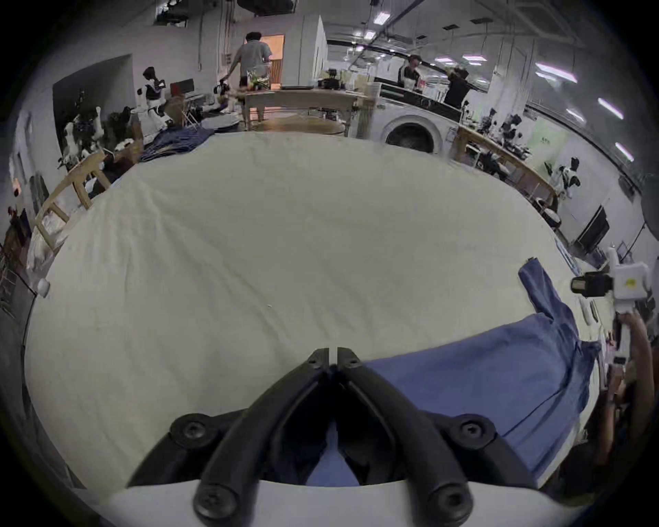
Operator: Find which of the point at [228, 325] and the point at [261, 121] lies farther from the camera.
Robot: The point at [261, 121].
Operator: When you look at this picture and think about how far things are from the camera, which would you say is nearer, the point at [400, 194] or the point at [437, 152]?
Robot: The point at [400, 194].
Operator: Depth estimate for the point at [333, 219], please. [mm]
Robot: 305 millimetres.
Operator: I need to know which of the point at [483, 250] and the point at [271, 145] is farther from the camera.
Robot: The point at [271, 145].
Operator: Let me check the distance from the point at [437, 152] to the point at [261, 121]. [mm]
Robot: 1420 millimetres.
